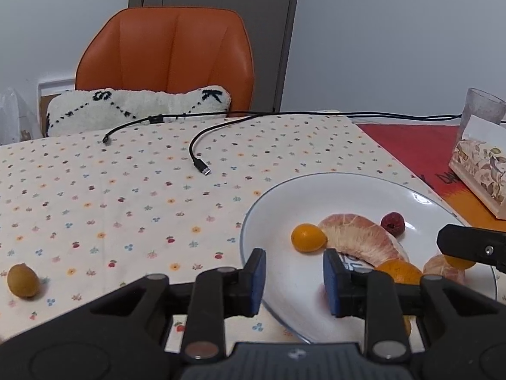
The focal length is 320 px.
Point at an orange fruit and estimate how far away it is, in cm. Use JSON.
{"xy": [307, 237], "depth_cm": 25.5}
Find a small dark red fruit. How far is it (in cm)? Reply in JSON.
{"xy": [393, 222], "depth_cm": 28.5}
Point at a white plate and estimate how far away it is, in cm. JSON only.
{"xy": [293, 294], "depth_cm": 22.5}
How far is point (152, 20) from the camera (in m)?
0.71
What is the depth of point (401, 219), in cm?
28.7
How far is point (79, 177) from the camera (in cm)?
30.5
